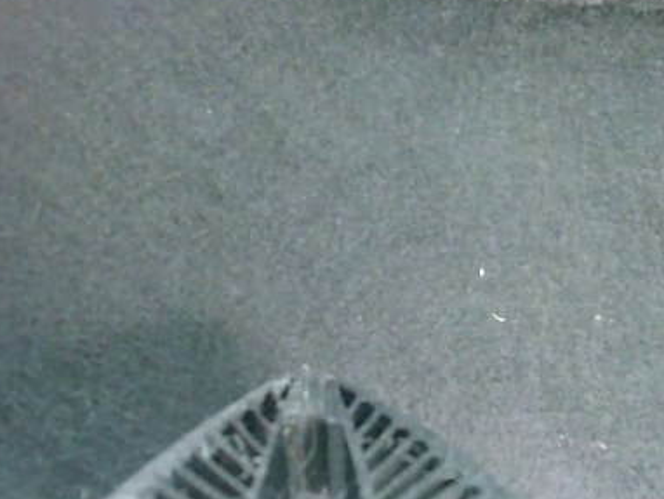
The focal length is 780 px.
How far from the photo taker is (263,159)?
0.169 m

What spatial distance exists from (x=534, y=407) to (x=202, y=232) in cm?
7.7

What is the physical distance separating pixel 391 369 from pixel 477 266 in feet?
0.096

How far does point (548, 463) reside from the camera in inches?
6.13

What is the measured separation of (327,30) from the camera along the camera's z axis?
0.178 m

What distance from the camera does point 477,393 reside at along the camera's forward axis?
15.8 centimetres

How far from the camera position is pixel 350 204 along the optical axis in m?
0.168

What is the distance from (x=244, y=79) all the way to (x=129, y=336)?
0.060 metres

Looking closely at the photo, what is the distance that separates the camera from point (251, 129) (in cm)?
17.0

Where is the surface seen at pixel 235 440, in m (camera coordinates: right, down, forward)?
(-0.013, 0.027, 0.110)

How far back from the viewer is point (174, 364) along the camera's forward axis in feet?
0.509

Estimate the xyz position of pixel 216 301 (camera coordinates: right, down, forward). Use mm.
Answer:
(-23, 11, 159)

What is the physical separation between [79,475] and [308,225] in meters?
0.065

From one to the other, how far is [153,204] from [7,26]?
49mm

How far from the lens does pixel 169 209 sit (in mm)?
164

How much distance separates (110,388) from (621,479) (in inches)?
4.09

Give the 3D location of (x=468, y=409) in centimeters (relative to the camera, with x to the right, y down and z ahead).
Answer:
(2.8, 3.3, 15.7)

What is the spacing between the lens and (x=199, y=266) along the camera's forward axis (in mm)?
161
